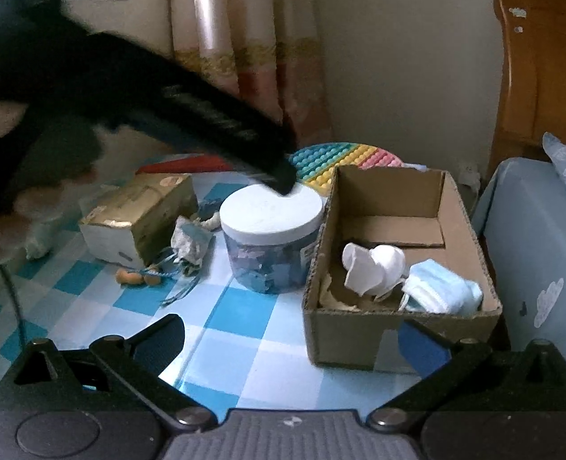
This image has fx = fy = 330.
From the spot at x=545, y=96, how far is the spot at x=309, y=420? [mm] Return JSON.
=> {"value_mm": 1171}
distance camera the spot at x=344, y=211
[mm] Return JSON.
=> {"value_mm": 399}
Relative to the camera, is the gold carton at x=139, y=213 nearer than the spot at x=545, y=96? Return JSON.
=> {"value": true}
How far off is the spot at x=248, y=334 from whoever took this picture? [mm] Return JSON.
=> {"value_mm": 267}
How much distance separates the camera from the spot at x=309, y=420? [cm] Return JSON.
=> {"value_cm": 6}
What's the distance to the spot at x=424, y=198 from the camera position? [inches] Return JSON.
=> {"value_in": 15}
